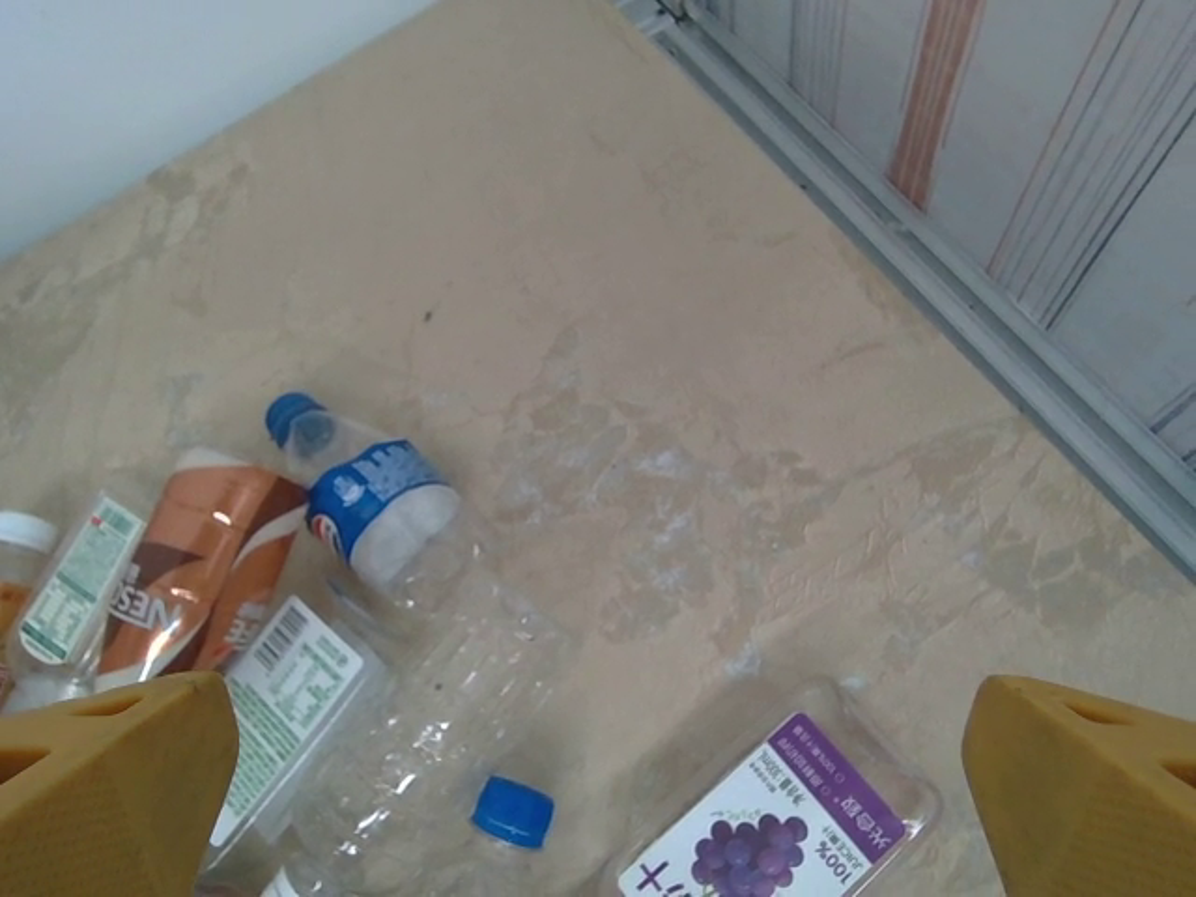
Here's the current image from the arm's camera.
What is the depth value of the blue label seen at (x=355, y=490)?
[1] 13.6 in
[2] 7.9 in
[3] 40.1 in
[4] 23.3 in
1
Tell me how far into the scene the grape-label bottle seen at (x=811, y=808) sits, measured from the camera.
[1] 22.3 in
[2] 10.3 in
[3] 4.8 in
2
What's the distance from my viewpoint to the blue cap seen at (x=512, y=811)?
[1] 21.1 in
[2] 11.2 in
2
